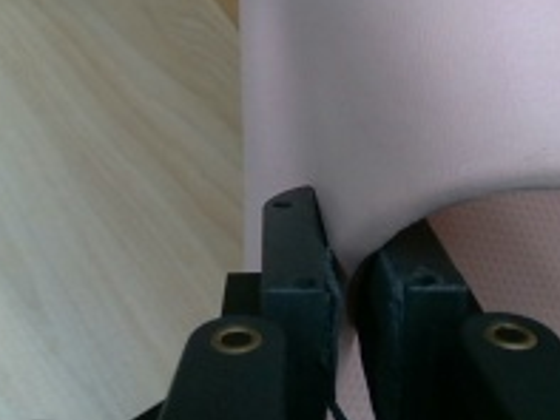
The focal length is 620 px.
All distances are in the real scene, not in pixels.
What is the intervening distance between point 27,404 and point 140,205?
0.384 feet

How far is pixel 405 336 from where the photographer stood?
3.05 inches

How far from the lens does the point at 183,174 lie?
1.135 feet

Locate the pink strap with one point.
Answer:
(535,66)

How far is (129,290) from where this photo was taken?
1.095 feet

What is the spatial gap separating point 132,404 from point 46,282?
78mm

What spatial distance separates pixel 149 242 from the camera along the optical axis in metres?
0.339

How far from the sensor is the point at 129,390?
32.8cm

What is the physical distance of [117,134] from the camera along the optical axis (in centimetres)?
34.3

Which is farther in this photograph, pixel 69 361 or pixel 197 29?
pixel 197 29

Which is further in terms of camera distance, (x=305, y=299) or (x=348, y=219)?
(x=348, y=219)

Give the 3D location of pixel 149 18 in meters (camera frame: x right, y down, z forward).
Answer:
(-0.075, -0.111, 0.354)

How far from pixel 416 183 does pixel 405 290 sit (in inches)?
0.92

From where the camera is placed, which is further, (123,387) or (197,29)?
(197,29)

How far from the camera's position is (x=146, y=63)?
350mm

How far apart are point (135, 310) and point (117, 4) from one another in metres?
0.174

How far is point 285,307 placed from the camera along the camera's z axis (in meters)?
0.079

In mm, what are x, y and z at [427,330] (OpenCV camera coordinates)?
(18, 15, 77)
